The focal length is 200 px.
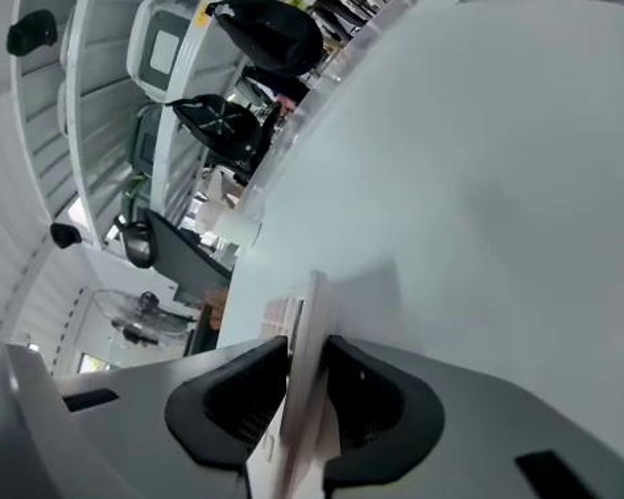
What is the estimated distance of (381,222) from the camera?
0.129m

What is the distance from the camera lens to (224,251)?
0.885m

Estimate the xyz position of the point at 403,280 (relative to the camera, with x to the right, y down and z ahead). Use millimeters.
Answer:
(48, 16, 100)

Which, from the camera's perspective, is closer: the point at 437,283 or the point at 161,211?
the point at 437,283

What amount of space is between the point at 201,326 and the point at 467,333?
22.10 inches

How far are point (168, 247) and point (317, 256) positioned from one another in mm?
751

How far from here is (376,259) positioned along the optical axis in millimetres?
122

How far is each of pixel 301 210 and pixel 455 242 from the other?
20.0cm

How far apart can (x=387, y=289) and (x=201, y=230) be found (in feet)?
1.255

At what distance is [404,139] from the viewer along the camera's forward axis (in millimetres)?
135

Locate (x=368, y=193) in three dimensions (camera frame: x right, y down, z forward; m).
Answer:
(0.045, -0.044, 0.152)

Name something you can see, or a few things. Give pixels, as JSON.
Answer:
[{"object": "calculator", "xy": [305, 349]}]

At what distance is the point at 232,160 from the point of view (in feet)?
1.639

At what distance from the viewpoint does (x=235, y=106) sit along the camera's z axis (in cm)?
41.8

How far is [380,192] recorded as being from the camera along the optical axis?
0.141m

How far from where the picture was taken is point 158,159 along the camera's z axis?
0.521 metres

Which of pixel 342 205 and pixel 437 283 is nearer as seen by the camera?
pixel 437 283

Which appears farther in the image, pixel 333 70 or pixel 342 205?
pixel 333 70
